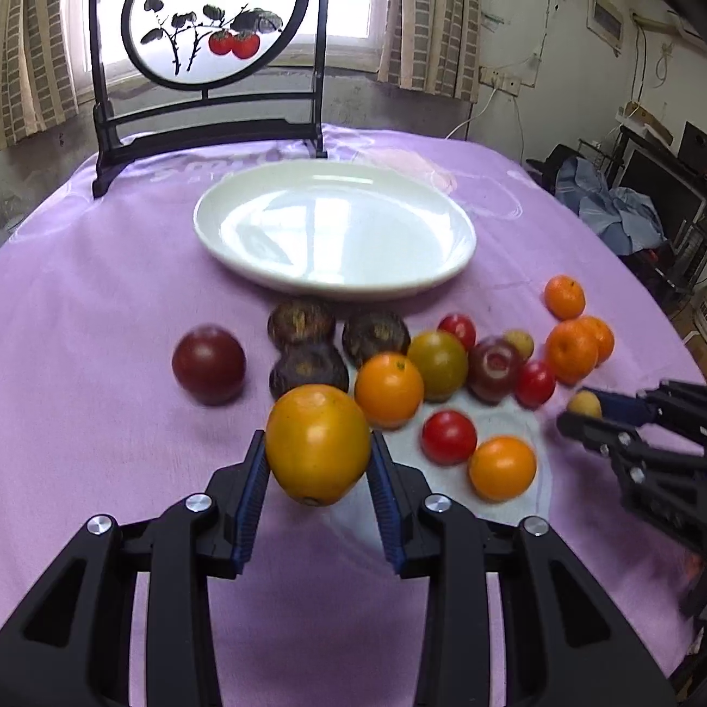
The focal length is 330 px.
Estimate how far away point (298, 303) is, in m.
0.209
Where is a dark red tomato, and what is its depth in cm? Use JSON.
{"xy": [450, 438], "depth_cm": 15.3}
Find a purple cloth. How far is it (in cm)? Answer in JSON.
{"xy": [50, 413], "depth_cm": 16.6}
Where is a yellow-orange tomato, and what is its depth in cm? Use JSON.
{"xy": [316, 435], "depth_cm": 9.7}
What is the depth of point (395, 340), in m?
0.198
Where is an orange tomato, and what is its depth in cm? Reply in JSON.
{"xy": [389, 386], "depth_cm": 15.9}
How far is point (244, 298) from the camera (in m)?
0.238
